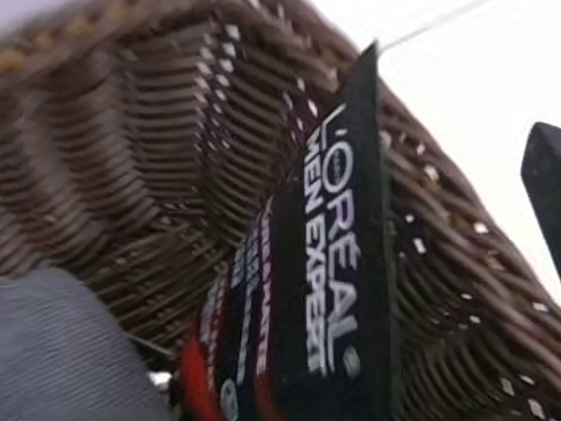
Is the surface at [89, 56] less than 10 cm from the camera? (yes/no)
no

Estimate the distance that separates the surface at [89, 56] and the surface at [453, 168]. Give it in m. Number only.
0.102

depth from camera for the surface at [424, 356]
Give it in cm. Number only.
23.9

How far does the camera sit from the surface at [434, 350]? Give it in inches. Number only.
9.2

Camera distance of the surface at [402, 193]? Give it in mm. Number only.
226

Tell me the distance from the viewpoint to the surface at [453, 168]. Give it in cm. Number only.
22.6

